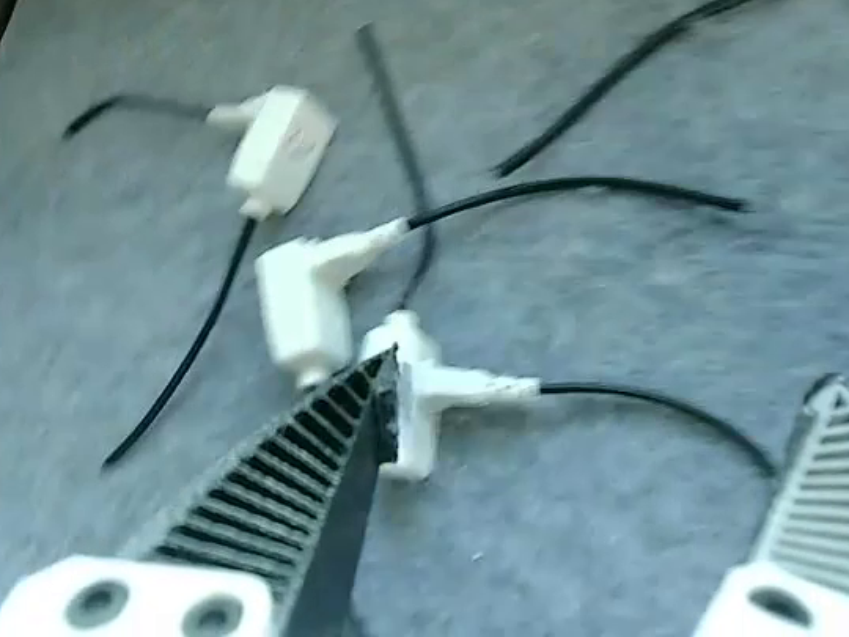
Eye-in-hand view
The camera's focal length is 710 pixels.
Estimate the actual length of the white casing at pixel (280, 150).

2.4 inches.

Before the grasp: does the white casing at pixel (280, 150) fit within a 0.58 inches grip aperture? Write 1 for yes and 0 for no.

0

